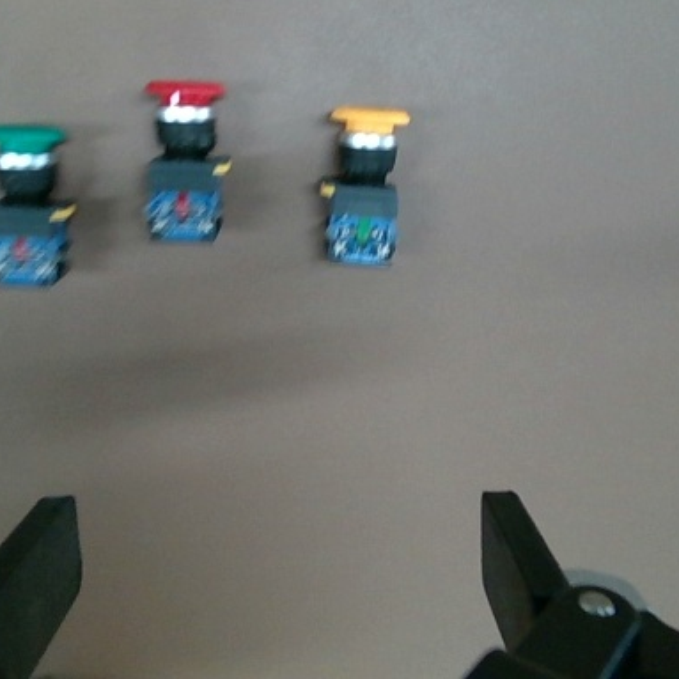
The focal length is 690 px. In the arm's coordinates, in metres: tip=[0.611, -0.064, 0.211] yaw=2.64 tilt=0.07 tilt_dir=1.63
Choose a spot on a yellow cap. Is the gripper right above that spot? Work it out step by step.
Yellow cap: pixel (362, 119)
Going straight down, the gripper lands at: (286, 296)
Gap right in the image ≈ 0.039 m
Gap up in the image ≈ 0.095 m
Image right, in the arm's axes = (cos(yaw), sin(yaw)) = (cos(2.64), sin(2.64)) = (-0.877, 0.481)
Image up, in the arm's axes = (-sin(yaw), cos(yaw)) = (-0.481, -0.877)
Move = gap right × image right + gap up × image up = 0.039 × (-0.877, 0.481) + 0.095 × (-0.481, -0.877) = (-0.080, -0.065) m
Goal = tip + move = (0.611, -0.064) + (-0.080, -0.065) = (0.531, -0.129) m
Distance to move = √((-0.080)² + (-0.065)²) = 0.103 m
Lined up (within 0.02 m)? 0.103 ≥ 0.02, so no
